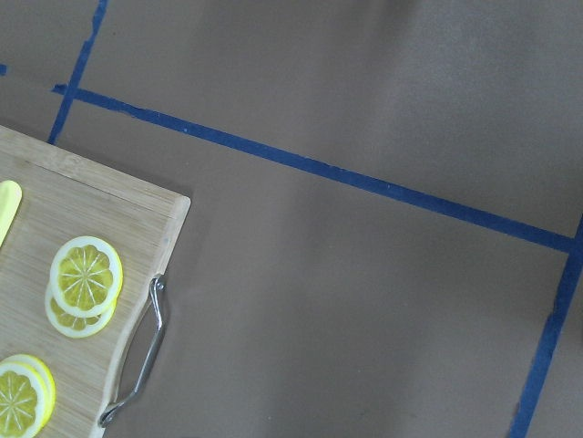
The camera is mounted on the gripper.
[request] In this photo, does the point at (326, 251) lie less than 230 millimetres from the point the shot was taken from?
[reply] no
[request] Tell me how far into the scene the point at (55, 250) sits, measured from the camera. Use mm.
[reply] 323 millimetres
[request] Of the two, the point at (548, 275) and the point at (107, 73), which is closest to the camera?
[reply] the point at (548, 275)
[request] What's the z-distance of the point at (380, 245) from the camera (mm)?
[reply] 292 millimetres
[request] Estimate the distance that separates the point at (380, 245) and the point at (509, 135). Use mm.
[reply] 113 millimetres
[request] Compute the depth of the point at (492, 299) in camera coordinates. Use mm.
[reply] 275 millimetres
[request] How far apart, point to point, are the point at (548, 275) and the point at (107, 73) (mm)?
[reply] 363 millimetres
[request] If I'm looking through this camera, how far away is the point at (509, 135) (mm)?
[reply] 282 millimetres
